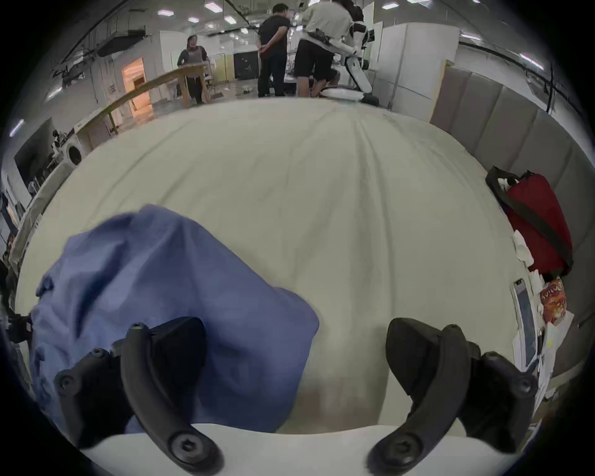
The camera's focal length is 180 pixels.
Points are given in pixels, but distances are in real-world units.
From the spot at [298, 149] to the spot at [326, 266] it is 7 inches.
Between the spot at [365, 266] and the spot at [298, 149], the more distant from the lens is the spot at [298, 149].
When the spot at [326, 266] and the spot at [364, 314] are compared by distance to the camera, the closer is the spot at [364, 314].
